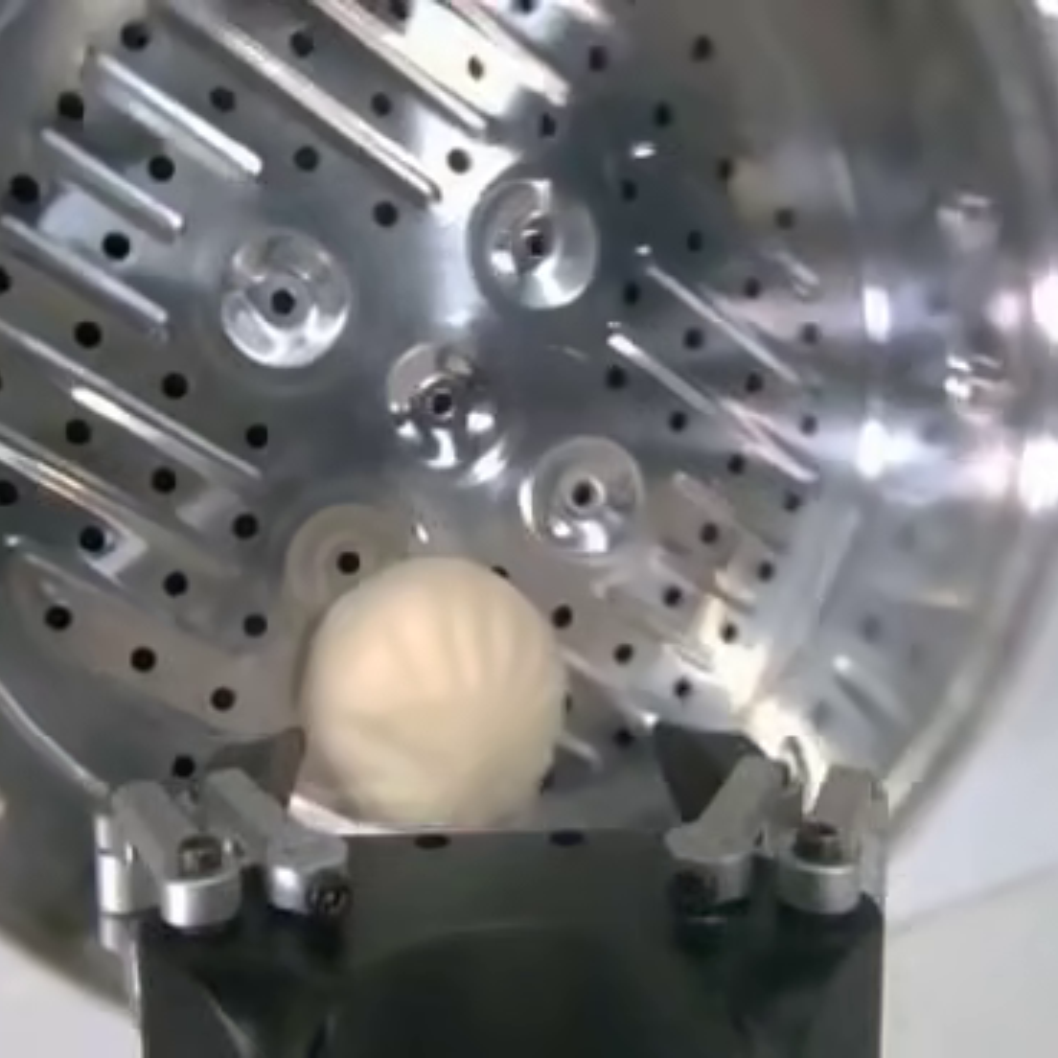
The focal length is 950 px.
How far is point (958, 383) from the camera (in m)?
0.262
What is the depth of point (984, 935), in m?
0.551
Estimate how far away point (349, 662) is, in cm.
23.8
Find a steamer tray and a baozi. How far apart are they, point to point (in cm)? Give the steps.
Steamer tray: at (398, 291), depth ≈ 25.8 cm
Baozi: at (429, 688), depth ≈ 23.7 cm
Difference across the image ≈ 10.5 cm
Depth difference = 25.8 − 23.7 = 2.1 cm
Total distance = √(difference across the image² + depth difference²) = √(10.5² + 2.1²) = 10.7 cm
